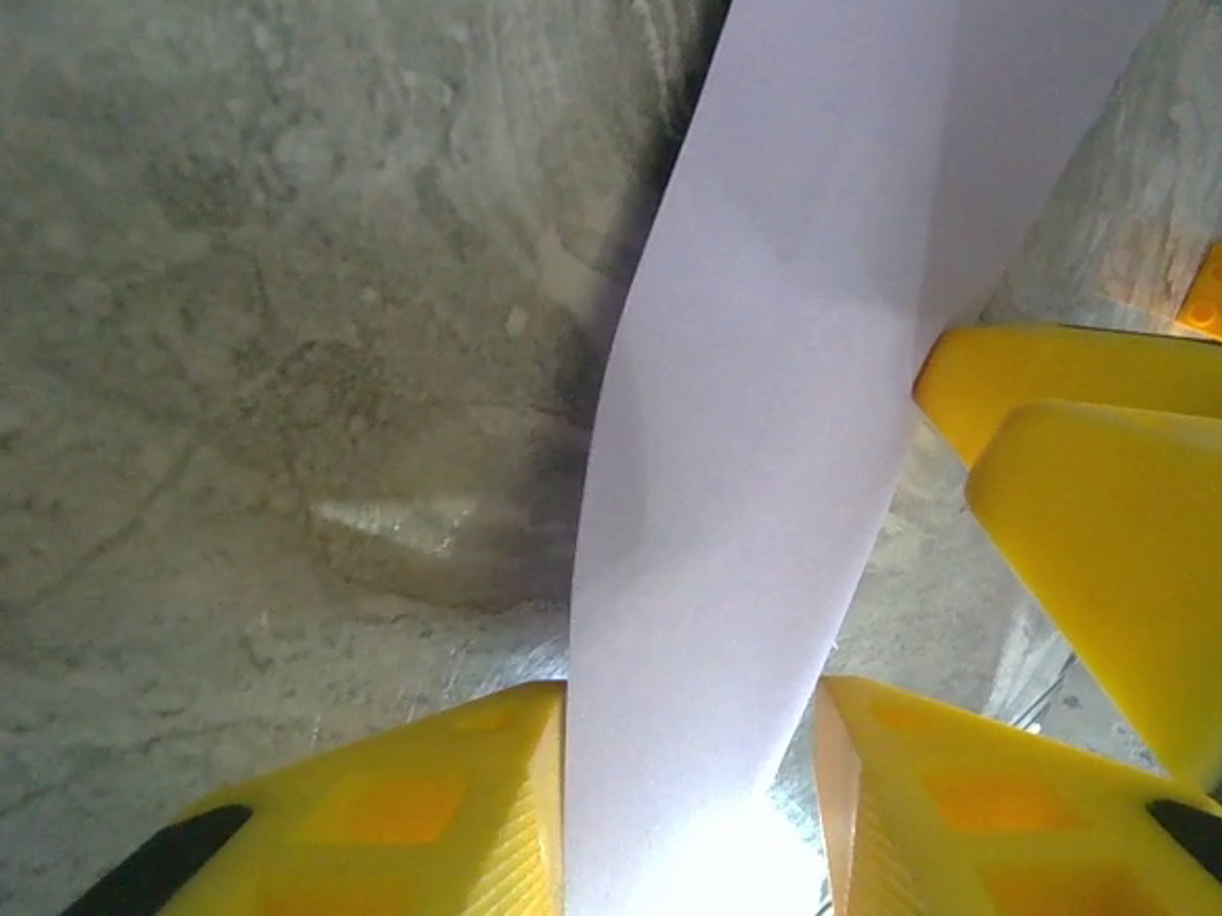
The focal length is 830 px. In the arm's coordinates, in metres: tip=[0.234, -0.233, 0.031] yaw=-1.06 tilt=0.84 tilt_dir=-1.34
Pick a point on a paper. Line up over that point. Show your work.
Paper: at (797, 330)
Spot straight below the gripper: (578, 627)
Offset right in the picture ≈ 0.040 m
Offset up in the picture ≈ 0.026 m
Picture right, in the arm's axes = (cos(yaw), sin(yaw)) = (cos(-1.06), sin(-1.06)) = (0.489, -0.872)
Picture up, in the arm's axes = (-sin(yaw), cos(yaw)) = (0.872, 0.489)
Move = offset right × picture right + offset up × picture up = 0.040 × (0.489, -0.872) + 0.026 × (0.872, 0.489) = (0.042, -0.022) m
Goal = tip + move = (0.234, -0.233) + (0.042, -0.022) = (0.276, -0.255) m
Length of the move = √(0.042² + (-0.022)²) = 0.047 m
Lined up before the move (within 0.02 m)? 0.047 ≥ 0.02, so no
